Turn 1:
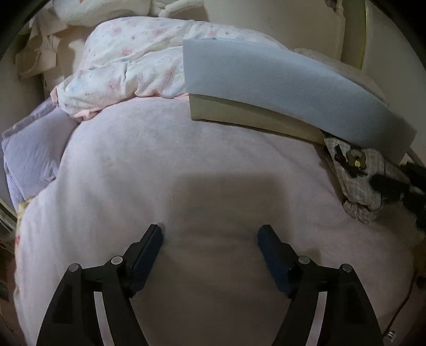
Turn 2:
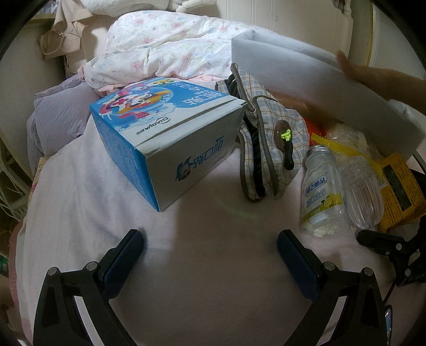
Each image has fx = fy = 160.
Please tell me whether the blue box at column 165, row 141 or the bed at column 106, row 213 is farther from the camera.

The bed

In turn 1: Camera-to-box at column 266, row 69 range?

11.2 centimetres

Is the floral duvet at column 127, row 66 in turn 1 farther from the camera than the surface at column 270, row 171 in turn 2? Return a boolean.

True

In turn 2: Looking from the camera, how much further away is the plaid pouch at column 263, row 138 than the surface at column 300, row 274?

3.7 centimetres

